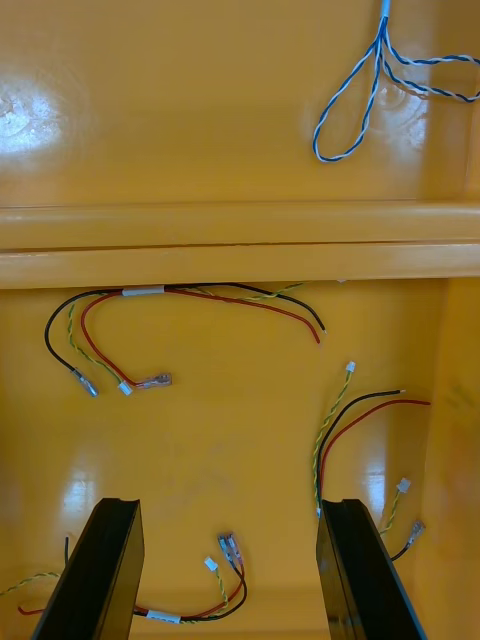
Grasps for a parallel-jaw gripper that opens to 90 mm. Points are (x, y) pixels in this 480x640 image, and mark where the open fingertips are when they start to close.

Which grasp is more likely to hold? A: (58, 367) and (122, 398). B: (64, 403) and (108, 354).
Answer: B

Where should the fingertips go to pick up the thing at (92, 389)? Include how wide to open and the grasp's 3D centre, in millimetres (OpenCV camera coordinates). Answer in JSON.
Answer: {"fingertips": [[68, 389], [100, 362]], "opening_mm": 27, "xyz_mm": [-90, 34, 240]}

